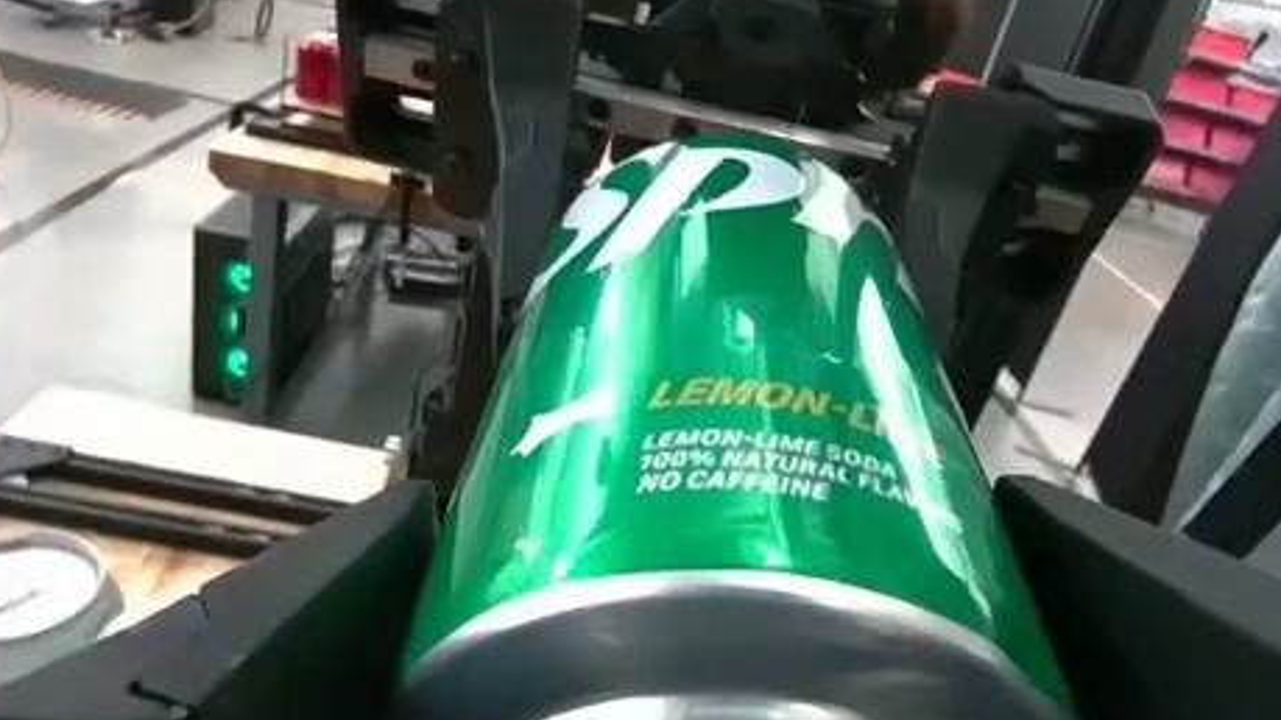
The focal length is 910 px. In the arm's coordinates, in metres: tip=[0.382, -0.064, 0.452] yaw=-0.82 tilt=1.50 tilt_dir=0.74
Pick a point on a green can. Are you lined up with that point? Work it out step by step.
Green can: pixel (707, 459)
Spot straight below the gripper: (722, 522)
Error right in the picture ≈ -0.010 m
Error up in the picture ≈ -0.024 m (measured parallel to the ground, though from here the point appears above the landing spot)
Picture right, in the arm's axes = (cos(yaw), sin(yaw)) = (cos(-0.82), sin(-0.82)) = (0.682, -0.731)
Picture up, in the arm's axes = (-sin(yaw), cos(yaw)) = (0.731, 0.682)
Move = error right * picture right + error up * picture up = -0.010 * (0.682, -0.731) + (-0.024) * (0.731, 0.682) = (-0.024, -0.009) m
Goal = tip + move = (0.382, -0.064) + (-0.024, -0.009) = (0.358, -0.073) m
Distance to move = sqrt((-0.024)^2 + (-0.009)^2) = 0.026 m
Lined up (within 0.02 m)? 0.026 >= 0.02, so no
